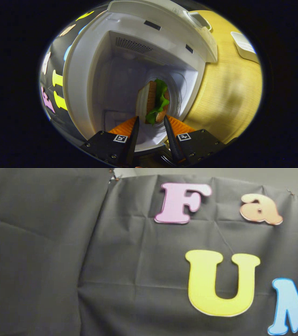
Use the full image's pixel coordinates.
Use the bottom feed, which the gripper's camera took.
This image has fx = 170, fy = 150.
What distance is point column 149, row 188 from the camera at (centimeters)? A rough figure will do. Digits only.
100
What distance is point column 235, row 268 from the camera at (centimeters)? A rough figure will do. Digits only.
72
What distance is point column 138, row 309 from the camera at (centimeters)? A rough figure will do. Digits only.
71
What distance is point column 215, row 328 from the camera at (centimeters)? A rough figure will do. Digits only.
62
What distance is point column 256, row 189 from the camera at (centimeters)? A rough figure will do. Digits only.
87
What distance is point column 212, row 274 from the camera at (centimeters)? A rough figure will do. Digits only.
72
